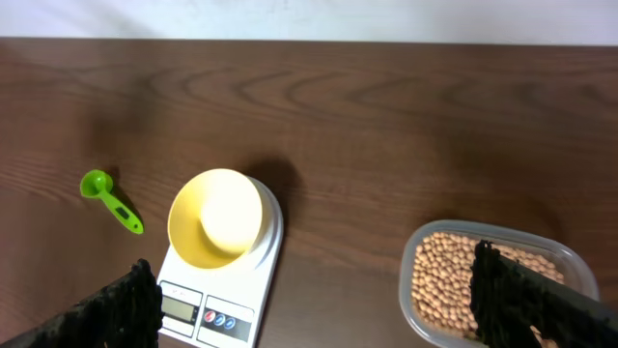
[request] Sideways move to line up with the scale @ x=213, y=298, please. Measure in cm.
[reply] Left: 11.8 cm.
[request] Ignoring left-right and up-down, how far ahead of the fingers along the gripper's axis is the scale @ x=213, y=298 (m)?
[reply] 0.220 m.
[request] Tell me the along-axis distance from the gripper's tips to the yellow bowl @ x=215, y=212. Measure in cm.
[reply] 27.7 cm.
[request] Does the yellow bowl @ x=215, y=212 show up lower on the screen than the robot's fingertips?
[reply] No.
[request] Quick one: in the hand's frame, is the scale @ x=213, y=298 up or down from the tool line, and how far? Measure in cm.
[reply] Down: 23.6 cm.
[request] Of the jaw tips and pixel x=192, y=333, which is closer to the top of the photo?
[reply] The jaw tips.
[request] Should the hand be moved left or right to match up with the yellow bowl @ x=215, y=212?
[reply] Left.
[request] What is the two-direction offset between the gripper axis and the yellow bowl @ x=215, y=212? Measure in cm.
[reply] Left: 11.9 cm; down: 14.5 cm.
